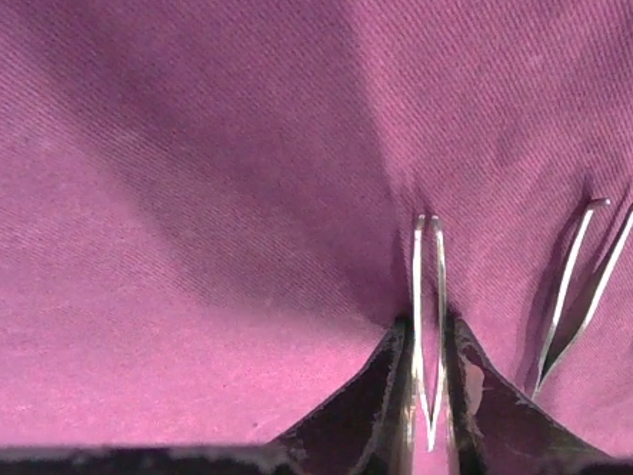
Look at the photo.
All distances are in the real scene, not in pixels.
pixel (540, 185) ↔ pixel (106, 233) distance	7 cm.
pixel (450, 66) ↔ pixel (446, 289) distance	6 cm.
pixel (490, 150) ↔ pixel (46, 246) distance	8 cm.
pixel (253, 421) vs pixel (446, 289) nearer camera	Pixel (446, 289).
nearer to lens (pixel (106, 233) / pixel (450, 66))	Pixel (450, 66).
